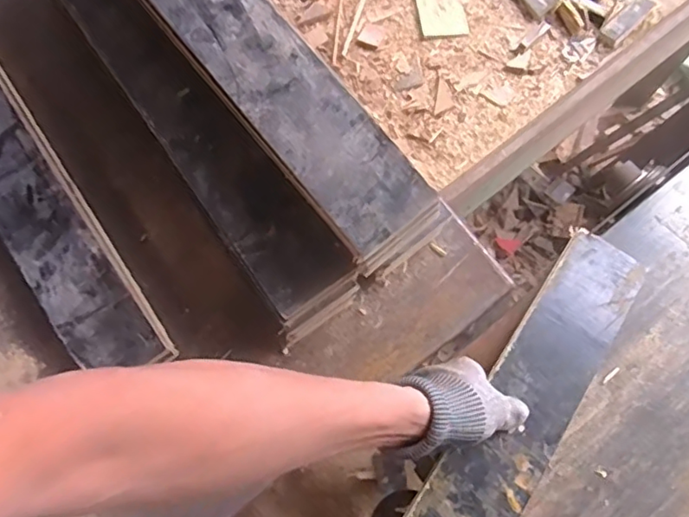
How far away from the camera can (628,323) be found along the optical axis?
1.964ft

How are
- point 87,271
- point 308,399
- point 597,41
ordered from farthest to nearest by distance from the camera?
point 597,41 > point 87,271 > point 308,399

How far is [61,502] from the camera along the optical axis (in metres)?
0.279

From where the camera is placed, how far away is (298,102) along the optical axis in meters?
0.503

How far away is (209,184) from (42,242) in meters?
0.207

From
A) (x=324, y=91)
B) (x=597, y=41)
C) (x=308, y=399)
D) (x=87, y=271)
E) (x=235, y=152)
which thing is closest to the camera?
(x=308, y=399)

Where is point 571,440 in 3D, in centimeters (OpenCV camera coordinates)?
(22.9, 18.3, 57.6)

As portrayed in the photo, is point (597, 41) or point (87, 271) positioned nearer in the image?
point (87, 271)

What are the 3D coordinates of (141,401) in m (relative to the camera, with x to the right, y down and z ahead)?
(-0.103, 0.073, 0.305)

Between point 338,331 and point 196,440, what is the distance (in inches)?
11.78

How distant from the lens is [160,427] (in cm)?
30.7

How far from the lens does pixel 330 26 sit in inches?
30.46

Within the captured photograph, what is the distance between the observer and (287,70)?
20.09 inches

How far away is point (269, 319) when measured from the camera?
62.3 cm

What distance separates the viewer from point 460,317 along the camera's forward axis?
2.006ft

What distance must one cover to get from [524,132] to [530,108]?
36 millimetres

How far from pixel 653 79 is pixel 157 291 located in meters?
0.940

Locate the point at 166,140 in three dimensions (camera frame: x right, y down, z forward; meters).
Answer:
(-0.174, -0.116, 0.579)

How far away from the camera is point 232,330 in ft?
2.047

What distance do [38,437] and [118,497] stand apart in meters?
0.066

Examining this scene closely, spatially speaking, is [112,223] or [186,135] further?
[112,223]

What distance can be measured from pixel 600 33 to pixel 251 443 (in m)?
0.685

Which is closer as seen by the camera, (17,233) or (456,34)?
(17,233)
